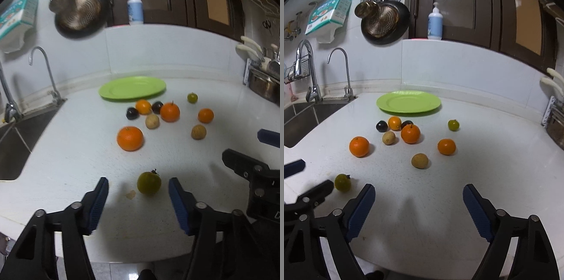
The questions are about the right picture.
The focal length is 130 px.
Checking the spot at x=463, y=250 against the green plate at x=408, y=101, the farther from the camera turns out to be the green plate at x=408, y=101.
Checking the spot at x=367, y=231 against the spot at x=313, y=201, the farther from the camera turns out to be the spot at x=367, y=231.
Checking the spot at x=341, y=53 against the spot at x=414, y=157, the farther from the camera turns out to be the spot at x=341, y=53.
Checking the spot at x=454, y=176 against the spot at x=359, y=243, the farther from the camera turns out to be the spot at x=454, y=176.
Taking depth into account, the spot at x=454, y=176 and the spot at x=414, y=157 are 7 centimeters apart.
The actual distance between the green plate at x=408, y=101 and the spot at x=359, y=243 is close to 44 centimeters.
